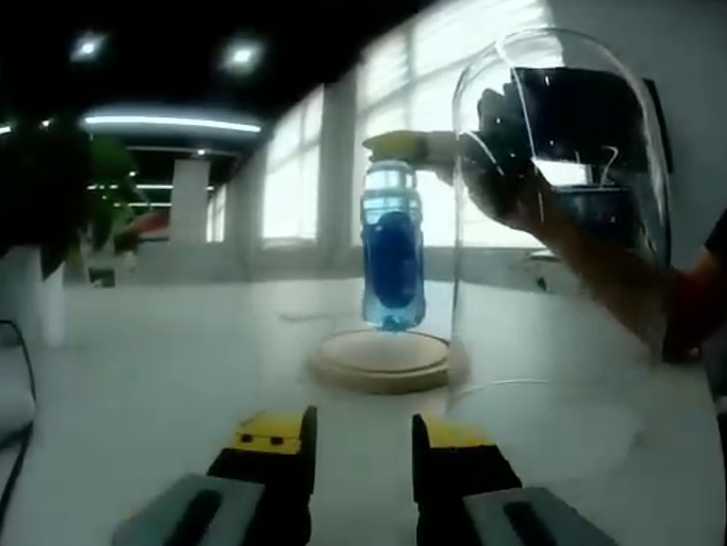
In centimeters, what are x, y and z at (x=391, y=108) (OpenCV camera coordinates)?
(18.7, -120.7, 201.6)

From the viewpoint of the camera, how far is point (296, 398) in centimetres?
25.7

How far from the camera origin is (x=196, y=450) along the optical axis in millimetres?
162

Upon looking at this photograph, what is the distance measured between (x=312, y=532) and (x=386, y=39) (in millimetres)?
2763

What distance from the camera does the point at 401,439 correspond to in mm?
191

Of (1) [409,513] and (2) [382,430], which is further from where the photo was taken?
(2) [382,430]

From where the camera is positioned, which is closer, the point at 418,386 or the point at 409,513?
the point at 409,513

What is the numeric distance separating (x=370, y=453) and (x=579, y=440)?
0.150 m

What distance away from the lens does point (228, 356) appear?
36.4 centimetres

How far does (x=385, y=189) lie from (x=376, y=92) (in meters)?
2.265

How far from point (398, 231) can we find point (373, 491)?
0.230 metres

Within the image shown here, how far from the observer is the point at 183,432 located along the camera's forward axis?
0.182 m

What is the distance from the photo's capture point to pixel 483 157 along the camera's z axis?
1.030 feet

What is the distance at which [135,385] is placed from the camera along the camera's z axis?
24.7 cm

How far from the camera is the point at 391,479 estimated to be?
148 millimetres

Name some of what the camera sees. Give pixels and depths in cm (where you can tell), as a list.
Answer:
- tall clear glass dome cover (568, 205)
- blue bottle (391, 247): 30.1 cm

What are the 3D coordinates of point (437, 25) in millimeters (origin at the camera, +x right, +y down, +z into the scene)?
(481, -1729, 1575)

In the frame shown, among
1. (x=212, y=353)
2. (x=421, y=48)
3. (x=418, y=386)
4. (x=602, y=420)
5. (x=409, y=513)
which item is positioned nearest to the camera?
(x=409, y=513)
